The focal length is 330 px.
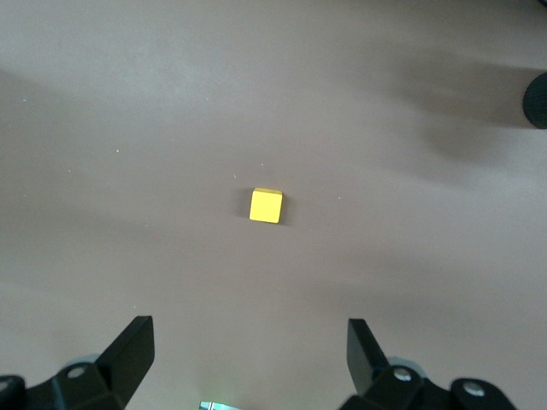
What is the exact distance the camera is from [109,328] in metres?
0.673

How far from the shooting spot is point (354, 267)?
62.4cm

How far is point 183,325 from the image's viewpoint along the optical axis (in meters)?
0.664

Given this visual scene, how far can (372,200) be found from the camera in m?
0.598

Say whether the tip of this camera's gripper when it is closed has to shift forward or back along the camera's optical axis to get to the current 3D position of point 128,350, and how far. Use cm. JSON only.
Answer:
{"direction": "back", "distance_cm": 4.0}

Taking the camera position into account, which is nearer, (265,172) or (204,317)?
(265,172)

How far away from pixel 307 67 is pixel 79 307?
64.3 centimetres

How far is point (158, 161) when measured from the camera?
0.600m

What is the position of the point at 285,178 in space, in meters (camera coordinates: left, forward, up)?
(-0.018, 0.597, 0.051)

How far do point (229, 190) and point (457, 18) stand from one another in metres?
0.476

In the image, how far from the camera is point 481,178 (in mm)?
582

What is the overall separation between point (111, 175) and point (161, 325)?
31.1cm

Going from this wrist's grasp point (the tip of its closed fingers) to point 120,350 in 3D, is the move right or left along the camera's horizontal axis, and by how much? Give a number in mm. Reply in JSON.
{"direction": "left", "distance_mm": 45}

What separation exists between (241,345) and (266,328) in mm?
64

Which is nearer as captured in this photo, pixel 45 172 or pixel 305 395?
pixel 45 172

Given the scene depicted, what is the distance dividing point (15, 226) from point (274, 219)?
510 mm

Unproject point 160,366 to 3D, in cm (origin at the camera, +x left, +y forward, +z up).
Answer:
(24.1, 68.5, -33.5)

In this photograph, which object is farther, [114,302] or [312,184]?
[114,302]

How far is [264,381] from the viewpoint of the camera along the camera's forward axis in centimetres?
68.1

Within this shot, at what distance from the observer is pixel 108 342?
679mm

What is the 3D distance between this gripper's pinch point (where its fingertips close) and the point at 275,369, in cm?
58.0

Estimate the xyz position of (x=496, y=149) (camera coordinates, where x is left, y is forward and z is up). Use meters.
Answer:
(-0.384, 0.571, 0.100)

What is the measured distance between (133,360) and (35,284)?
0.690 metres

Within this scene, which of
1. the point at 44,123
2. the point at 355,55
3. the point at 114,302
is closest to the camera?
the point at 355,55

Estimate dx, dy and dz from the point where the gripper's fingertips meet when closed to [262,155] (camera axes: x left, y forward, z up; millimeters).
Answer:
(12, 427, 150)

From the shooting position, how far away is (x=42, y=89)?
23.00 inches

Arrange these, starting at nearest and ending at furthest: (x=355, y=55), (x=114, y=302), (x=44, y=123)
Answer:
(x=355, y=55)
(x=44, y=123)
(x=114, y=302)
